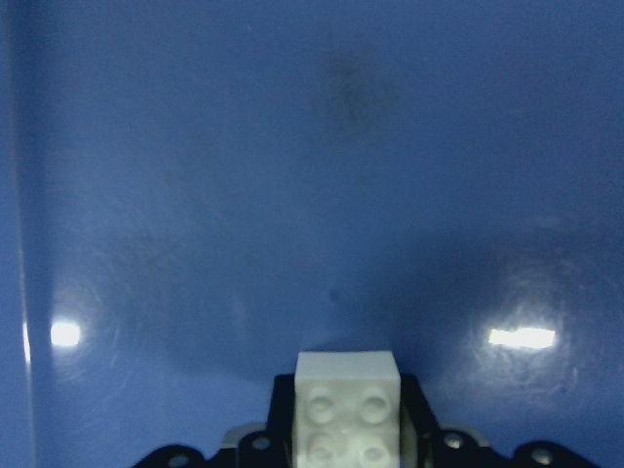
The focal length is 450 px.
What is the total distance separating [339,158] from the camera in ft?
0.463

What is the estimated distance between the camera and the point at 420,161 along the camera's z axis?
0.140 meters

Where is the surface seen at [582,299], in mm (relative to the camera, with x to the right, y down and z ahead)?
(85, 21, 144)

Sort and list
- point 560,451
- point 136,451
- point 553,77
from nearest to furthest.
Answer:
point 560,451
point 553,77
point 136,451

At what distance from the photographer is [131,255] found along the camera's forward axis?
0.490 ft

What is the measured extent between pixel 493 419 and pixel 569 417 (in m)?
0.025

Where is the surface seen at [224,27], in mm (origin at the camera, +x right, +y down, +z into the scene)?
(-28, -62, 137)

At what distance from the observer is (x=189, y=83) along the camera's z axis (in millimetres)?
140

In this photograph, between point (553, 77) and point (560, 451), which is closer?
point (560, 451)

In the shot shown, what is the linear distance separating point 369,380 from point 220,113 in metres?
0.093

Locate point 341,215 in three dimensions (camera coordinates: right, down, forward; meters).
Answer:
(0.008, -0.006, 0.144)

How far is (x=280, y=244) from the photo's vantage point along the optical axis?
0.479ft

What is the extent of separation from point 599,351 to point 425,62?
0.108 m

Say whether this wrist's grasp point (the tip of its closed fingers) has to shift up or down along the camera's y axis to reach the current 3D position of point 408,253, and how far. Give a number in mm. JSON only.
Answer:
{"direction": "up", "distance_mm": 52}

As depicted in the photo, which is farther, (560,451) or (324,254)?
(324,254)

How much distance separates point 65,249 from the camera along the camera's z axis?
150 mm

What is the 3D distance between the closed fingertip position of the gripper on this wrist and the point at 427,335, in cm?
3.7

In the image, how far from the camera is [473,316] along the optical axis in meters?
0.147

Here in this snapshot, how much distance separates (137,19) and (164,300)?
0.292ft

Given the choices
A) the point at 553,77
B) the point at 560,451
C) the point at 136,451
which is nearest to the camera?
the point at 560,451

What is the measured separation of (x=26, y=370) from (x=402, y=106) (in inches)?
6.09

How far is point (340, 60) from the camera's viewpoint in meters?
0.137

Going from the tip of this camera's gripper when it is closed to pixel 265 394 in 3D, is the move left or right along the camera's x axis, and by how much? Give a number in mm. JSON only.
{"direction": "left", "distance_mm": 29}

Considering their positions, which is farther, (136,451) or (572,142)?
(136,451)

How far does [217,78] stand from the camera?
5.48 inches

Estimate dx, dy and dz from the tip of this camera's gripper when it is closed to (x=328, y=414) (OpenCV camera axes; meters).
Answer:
(-0.008, -0.006, -0.029)

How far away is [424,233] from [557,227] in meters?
0.041
